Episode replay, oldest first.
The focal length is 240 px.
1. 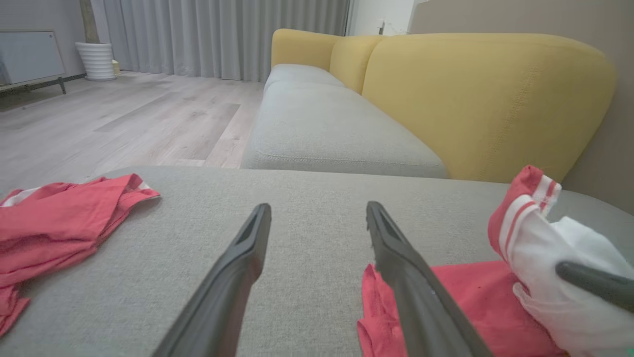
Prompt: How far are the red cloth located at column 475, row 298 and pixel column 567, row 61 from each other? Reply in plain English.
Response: My estimate is 64cm.

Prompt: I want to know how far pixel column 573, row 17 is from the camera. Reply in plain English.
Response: Around 63cm.

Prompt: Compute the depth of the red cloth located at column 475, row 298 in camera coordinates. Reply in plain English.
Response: The camera is 20cm from the red cloth located at column 475, row 298.

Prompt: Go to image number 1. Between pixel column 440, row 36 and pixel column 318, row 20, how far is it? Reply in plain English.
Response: About 290cm, straight-line.

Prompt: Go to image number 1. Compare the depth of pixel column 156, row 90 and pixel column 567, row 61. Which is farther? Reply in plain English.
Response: The farther one is pixel column 156, row 90.

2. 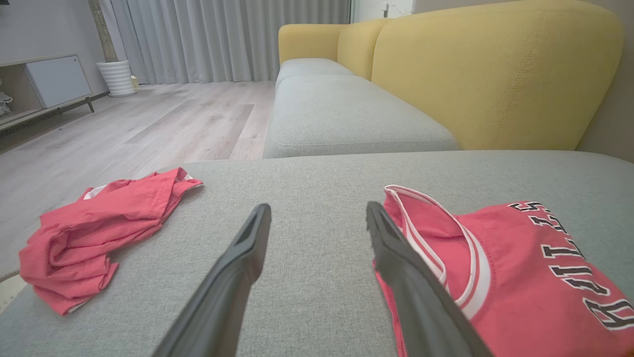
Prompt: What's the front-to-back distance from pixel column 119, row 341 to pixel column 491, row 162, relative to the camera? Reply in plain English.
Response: Close to 25cm.

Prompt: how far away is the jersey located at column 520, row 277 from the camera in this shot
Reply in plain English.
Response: Roughly 20cm.

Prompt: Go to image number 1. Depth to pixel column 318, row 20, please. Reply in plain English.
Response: Roughly 318cm from the viewpoint.

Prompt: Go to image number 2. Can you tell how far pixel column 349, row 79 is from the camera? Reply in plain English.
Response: I'd estimate 133cm.

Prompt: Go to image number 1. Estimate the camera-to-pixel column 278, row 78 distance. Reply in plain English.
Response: Maybe 164cm.

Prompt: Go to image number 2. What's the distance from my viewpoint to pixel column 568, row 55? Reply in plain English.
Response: I'd estimate 52cm.

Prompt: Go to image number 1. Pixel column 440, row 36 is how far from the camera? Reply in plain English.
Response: Around 87cm.

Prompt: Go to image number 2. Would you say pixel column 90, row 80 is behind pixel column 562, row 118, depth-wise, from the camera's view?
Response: Yep.

